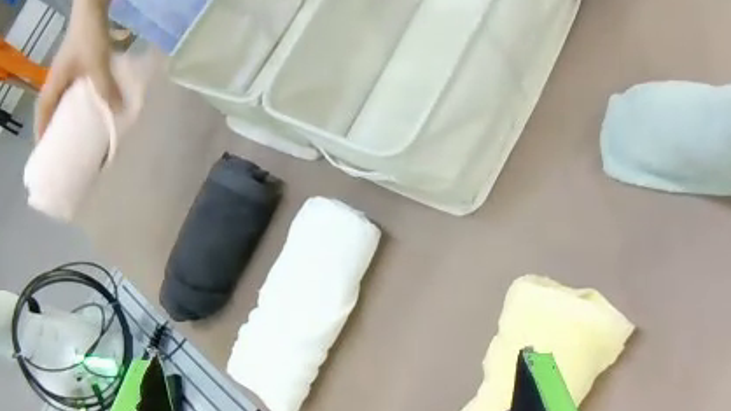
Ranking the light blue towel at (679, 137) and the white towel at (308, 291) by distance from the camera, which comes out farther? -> The white towel.
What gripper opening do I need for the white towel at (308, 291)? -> 93 mm.
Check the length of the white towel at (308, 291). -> 209 mm.
